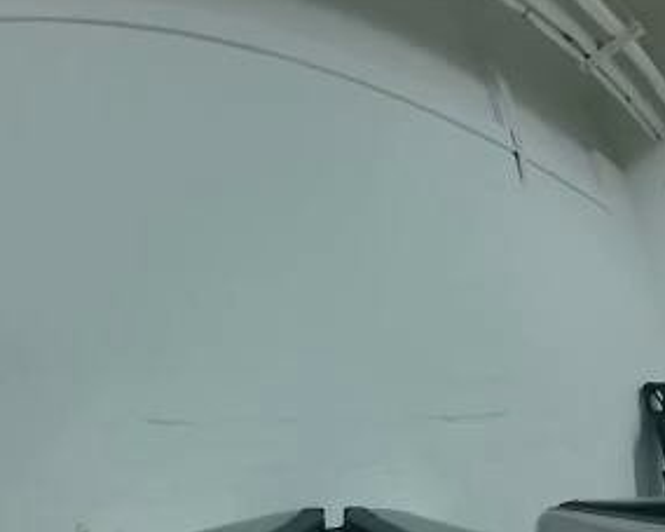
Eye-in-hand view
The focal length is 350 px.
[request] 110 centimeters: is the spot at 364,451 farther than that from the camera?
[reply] nope
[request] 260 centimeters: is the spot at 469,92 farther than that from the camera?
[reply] nope
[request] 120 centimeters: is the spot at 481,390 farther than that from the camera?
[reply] nope
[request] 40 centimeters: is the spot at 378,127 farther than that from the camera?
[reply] yep
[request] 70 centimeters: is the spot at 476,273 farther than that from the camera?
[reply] yep
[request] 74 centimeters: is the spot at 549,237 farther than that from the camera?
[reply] yep
